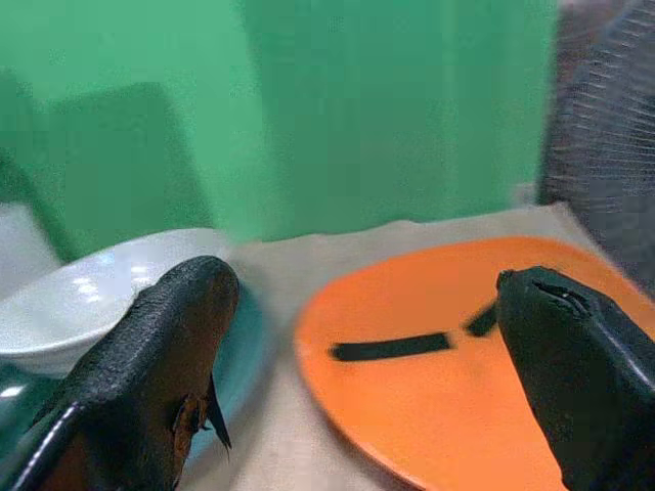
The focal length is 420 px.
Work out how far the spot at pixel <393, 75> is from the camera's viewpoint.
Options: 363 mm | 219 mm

363 mm

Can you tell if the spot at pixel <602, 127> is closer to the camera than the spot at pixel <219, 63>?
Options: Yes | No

No

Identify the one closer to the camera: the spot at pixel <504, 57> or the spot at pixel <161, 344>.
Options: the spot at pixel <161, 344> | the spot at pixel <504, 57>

the spot at pixel <161, 344>

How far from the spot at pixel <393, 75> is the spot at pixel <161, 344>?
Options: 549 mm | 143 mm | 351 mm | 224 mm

351 mm

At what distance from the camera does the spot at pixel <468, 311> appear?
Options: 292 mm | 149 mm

292 mm

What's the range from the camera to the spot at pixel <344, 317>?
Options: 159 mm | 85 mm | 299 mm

299 mm

